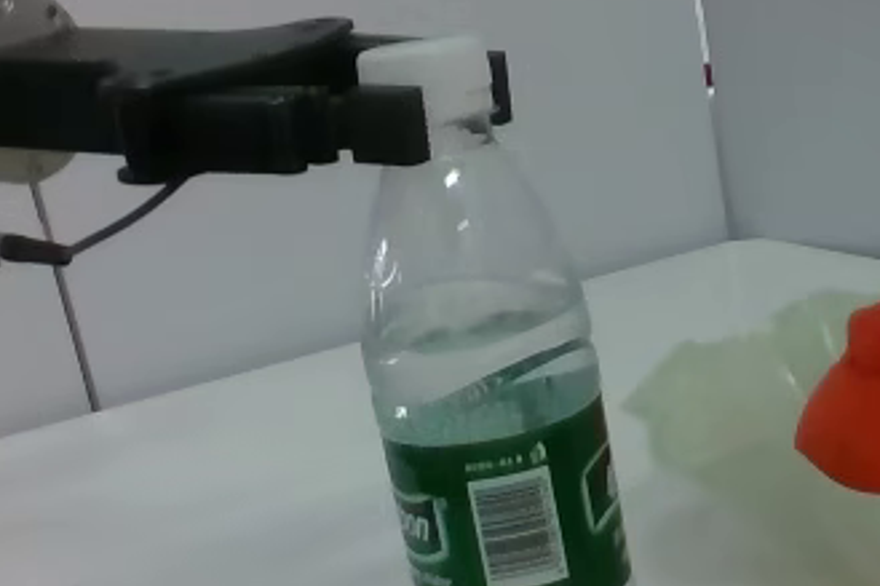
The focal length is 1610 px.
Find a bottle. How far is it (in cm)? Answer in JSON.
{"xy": [480, 357], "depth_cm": 39.9}
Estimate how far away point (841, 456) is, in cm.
50.9
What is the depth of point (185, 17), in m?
0.859
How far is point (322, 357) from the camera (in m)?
0.912
